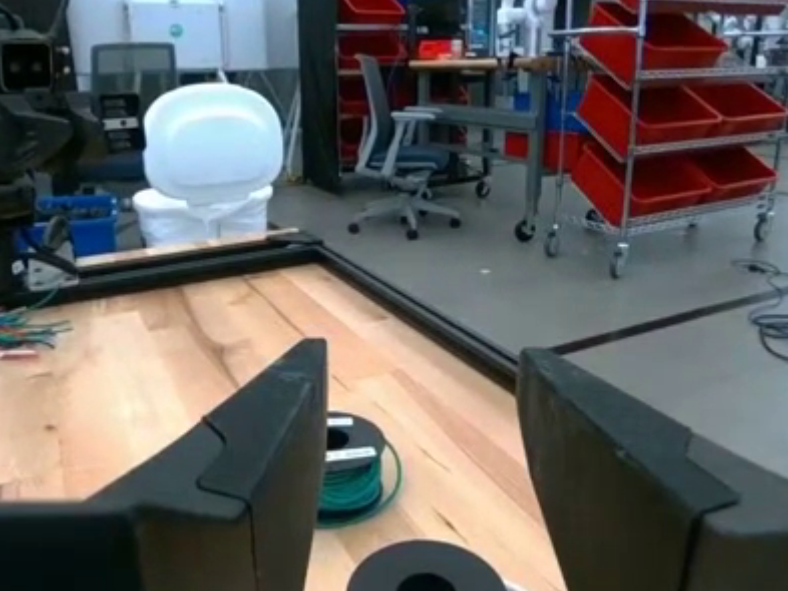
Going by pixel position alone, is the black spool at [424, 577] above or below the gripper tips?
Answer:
below
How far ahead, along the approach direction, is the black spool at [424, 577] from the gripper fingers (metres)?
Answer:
0.121
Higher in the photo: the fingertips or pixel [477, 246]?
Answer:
pixel [477, 246]
